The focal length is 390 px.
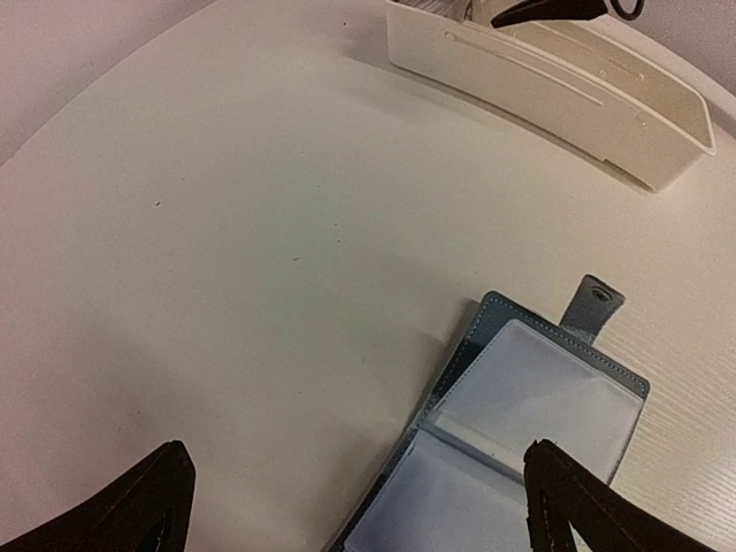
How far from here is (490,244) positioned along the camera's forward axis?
21.5 cm

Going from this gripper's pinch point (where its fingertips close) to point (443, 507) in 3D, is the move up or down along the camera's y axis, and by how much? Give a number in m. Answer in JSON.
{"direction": "down", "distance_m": 0.053}

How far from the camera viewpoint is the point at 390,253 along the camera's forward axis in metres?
0.210

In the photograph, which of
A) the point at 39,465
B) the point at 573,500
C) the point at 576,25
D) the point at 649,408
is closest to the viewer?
the point at 573,500

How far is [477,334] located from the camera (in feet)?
0.598

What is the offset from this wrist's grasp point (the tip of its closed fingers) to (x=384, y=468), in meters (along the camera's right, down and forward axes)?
(0.012, 0.036, 0.066)

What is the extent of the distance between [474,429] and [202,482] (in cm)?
12.7

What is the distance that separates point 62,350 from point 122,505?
166 millimetres

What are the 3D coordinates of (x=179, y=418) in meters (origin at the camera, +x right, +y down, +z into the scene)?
(-0.085, 0.071, 0.165)

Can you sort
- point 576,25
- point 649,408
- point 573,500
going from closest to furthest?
point 573,500
point 649,408
point 576,25

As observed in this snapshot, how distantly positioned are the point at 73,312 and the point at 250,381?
11.9 cm

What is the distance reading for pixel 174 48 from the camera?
1.022 feet

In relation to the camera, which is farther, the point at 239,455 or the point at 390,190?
the point at 390,190

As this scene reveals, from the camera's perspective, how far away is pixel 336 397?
0.174 metres

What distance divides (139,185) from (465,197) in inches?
8.27

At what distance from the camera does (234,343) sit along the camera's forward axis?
184 millimetres

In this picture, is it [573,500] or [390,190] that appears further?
[390,190]

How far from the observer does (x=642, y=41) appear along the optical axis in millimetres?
384

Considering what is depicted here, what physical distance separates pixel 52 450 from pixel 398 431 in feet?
0.602

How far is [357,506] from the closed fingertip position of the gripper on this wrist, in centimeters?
7.7

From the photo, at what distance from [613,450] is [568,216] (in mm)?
145

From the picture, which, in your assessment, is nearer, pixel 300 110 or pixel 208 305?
pixel 208 305

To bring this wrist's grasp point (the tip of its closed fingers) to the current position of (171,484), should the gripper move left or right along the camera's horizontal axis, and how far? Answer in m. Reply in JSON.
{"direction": "left", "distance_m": 0.047}

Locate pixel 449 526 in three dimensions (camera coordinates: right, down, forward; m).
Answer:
(0.041, 0.114, 0.146)

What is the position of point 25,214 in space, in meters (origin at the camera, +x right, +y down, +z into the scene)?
(-0.249, -0.041, 0.220)

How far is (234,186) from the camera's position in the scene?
22.9 centimetres

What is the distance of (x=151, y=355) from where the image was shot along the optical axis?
7.03 inches
